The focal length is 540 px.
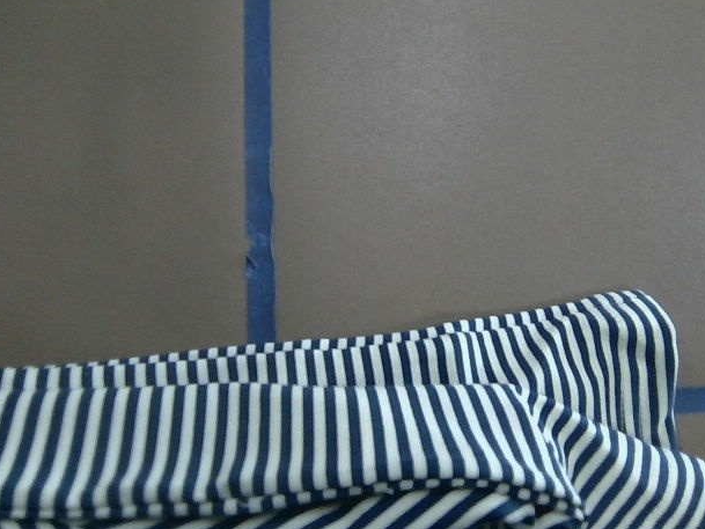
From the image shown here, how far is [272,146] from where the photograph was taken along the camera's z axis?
195mm

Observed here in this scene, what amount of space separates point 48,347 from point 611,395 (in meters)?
0.192

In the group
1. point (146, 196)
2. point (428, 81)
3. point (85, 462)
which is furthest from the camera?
point (428, 81)

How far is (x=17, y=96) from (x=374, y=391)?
0.517 feet

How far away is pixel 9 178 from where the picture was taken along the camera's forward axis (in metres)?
0.179

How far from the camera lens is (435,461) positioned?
0.167 metres

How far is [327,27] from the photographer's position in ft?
0.682

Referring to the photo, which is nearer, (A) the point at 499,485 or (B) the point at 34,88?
(A) the point at 499,485

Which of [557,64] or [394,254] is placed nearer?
[394,254]

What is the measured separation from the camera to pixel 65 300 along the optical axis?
17.4cm

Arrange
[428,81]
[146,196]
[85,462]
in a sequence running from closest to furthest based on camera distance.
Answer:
[85,462] < [146,196] < [428,81]

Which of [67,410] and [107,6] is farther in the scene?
[107,6]

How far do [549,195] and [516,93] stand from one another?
0.145ft

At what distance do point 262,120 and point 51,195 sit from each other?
0.075 meters

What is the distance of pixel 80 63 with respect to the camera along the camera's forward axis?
0.190m

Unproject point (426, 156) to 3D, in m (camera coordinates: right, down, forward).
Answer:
(0.028, -0.041, 0.204)

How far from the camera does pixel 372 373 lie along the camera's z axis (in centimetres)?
18.0

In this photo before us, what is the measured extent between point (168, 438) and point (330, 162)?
0.107 m

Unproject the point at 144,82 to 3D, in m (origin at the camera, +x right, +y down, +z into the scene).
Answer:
(-0.074, -0.065, 0.192)

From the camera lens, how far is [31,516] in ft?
0.506

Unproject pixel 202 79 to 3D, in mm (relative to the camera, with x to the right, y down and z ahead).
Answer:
(-55, -68, 196)

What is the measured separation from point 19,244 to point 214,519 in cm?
10.7

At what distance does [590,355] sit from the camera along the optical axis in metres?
0.193
